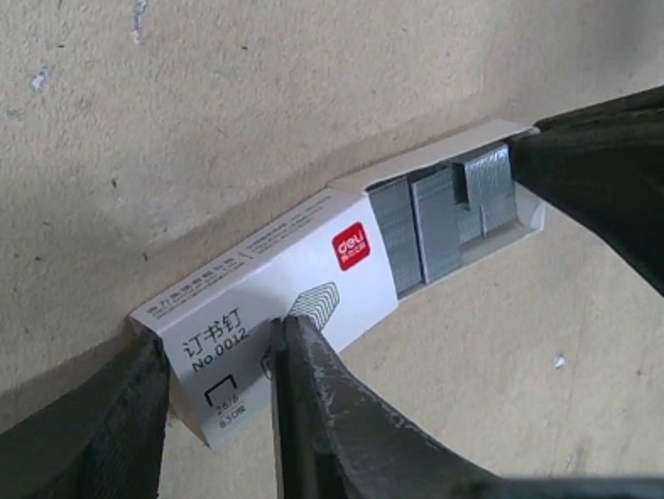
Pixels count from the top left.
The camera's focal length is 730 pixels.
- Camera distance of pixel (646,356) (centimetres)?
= 28.3
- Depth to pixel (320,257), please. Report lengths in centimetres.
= 15.1
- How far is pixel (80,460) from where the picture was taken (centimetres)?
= 7.8
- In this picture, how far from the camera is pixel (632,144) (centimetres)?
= 15.4
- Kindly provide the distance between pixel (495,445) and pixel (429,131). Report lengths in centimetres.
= 10.7
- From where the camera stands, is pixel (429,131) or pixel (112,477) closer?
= pixel (112,477)
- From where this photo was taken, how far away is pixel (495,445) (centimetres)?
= 23.5
